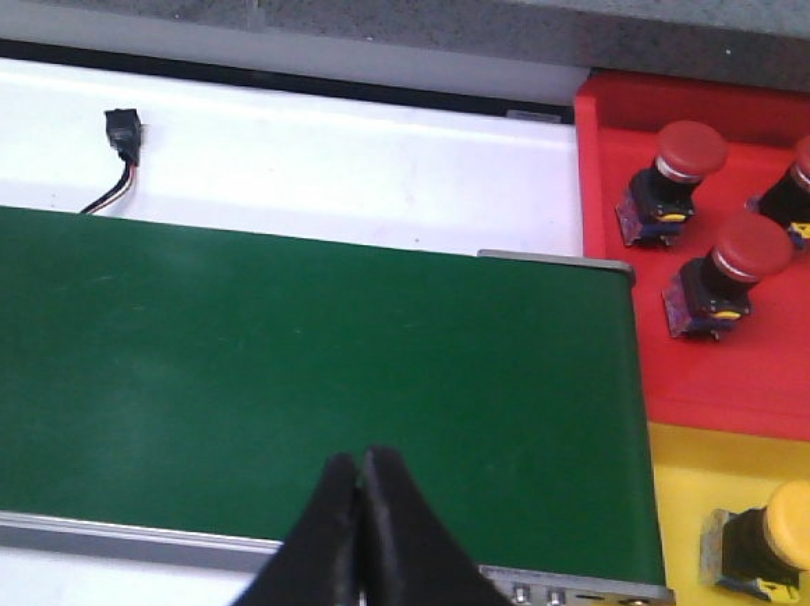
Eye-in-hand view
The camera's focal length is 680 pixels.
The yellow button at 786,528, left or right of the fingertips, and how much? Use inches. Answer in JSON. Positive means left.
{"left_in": -6.5}
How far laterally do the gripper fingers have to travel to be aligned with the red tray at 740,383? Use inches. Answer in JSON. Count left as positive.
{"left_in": -8.2}
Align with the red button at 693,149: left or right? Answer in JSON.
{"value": "right"}
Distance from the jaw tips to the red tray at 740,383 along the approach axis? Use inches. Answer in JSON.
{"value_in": 9.9}
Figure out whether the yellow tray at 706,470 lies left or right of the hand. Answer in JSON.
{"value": "right"}
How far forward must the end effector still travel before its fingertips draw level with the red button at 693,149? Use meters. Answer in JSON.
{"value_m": 0.283}
